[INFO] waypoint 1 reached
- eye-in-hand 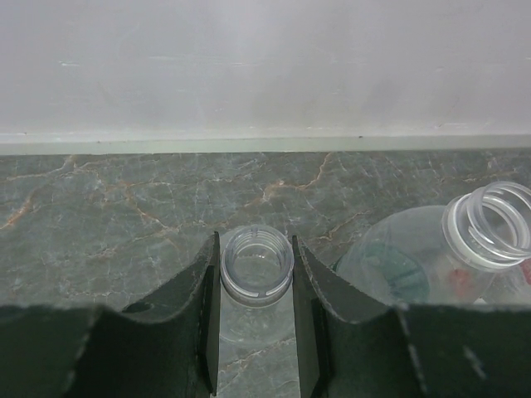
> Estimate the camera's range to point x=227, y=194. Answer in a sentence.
The depth of point x=227, y=194 is 365 mm.
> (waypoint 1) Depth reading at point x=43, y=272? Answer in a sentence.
From the lens, point x=43, y=272 is about 315 mm away.
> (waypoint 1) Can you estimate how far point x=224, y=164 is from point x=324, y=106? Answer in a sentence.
Point x=324, y=106 and point x=224, y=164 sit about 136 mm from each other.
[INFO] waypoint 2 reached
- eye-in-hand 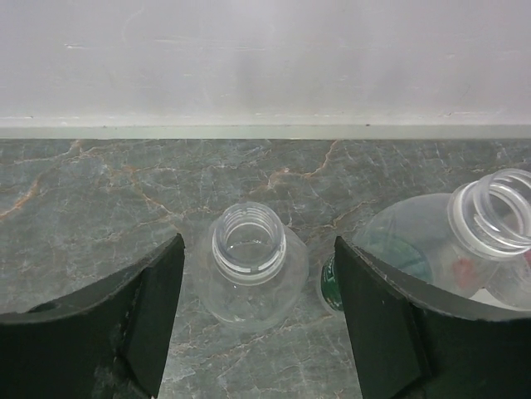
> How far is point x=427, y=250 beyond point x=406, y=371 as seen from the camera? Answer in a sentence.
Relative to point x=406, y=371, point x=427, y=250 is further back by 73 mm.
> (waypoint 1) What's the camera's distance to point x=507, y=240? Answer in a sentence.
The z-distance from the camera to point x=507, y=240 is 123 mm.
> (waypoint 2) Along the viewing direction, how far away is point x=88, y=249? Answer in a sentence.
Point x=88, y=249 lies at roughly 325 mm from the camera.
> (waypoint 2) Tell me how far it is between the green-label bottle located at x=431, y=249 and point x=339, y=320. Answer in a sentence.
From the green-label bottle located at x=431, y=249 to point x=339, y=320 it is 189 mm.
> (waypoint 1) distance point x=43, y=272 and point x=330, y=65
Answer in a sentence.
The segment joining point x=43, y=272 and point x=330, y=65 has a length of 351 mm.
